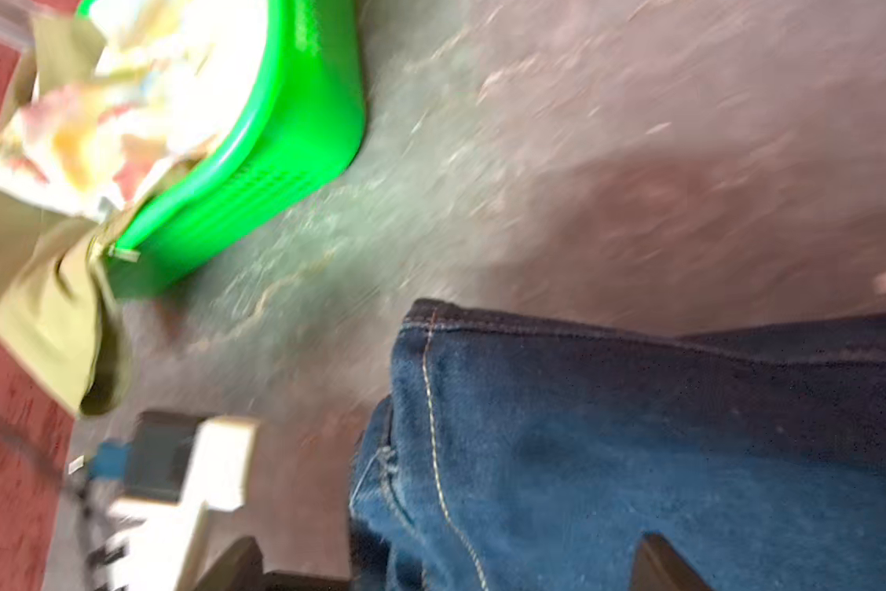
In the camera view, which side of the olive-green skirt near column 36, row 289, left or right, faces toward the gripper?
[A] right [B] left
A
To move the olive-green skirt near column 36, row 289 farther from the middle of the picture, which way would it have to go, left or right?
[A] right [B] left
B
